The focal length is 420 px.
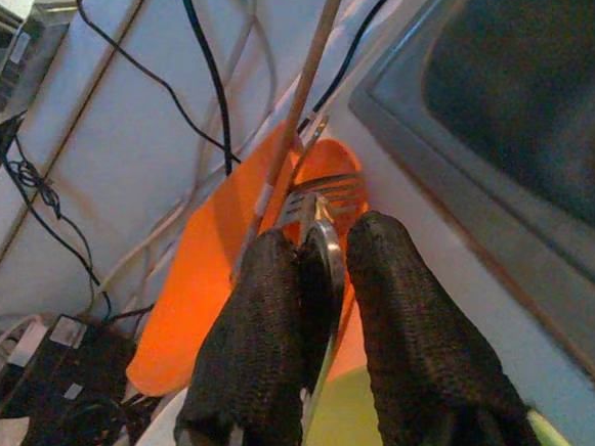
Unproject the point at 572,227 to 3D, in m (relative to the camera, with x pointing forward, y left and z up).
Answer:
(0.147, -0.098, -0.002)

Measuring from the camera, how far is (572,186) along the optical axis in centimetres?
32.6

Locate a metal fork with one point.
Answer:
(321, 191)

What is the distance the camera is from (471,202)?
0.625ft

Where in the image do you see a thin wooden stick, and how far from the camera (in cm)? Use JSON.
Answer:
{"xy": [305, 86], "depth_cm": 21.8}

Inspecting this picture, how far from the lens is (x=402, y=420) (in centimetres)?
6.4

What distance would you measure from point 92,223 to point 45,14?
0.734ft

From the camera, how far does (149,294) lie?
1.683 feet

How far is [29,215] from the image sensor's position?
1.474ft

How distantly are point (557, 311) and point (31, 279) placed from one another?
55.8cm

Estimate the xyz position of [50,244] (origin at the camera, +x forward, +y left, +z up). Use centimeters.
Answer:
(47.9, 29.1, -2.6)

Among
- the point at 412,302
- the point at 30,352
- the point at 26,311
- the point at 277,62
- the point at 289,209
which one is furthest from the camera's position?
the point at 26,311

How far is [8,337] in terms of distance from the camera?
0.54 metres

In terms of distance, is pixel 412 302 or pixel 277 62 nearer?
pixel 412 302

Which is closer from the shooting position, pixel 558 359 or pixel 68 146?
pixel 558 359

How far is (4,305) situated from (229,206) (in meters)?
0.39

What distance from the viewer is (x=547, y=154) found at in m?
0.33

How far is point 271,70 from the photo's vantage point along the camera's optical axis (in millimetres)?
411

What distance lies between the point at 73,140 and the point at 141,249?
145mm
